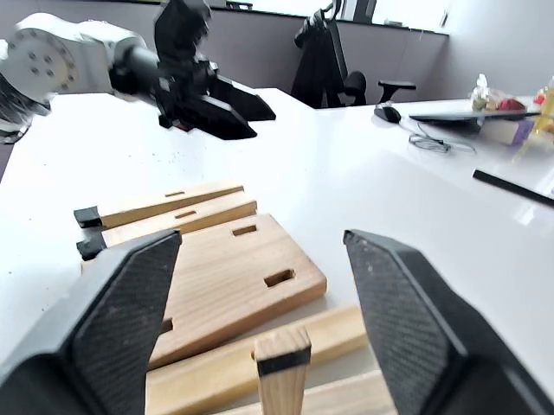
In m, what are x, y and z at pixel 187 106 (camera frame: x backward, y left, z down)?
(-0.238, 0.077, -0.105)

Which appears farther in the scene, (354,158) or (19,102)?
(354,158)

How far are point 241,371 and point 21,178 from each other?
0.48 m

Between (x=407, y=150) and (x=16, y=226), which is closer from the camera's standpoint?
(x=16, y=226)

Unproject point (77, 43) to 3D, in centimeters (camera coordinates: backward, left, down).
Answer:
(-23.5, 17.6, -16.2)

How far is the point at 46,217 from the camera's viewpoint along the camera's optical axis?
35.7 centimetres

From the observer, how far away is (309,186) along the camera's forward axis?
0.48m

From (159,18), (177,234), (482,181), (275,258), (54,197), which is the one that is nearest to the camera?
(177,234)

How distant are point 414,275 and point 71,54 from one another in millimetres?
326

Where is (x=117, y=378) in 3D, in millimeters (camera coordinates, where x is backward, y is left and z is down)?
(-62, 36, 37)

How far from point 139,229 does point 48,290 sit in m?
0.11

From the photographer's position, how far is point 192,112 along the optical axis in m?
0.24

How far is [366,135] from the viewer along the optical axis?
0.72 meters

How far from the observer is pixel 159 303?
3.24 inches

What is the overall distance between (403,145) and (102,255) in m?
0.74

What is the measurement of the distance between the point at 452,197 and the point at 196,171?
47.9cm

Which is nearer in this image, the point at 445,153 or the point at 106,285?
the point at 106,285

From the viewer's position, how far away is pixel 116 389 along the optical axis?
61 mm

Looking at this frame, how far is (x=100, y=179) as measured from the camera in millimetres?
440

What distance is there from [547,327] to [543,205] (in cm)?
32.3

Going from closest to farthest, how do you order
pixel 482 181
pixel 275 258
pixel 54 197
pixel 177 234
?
pixel 177 234 < pixel 275 258 < pixel 54 197 < pixel 482 181

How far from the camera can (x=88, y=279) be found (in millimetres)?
63

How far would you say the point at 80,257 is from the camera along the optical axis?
310 mm
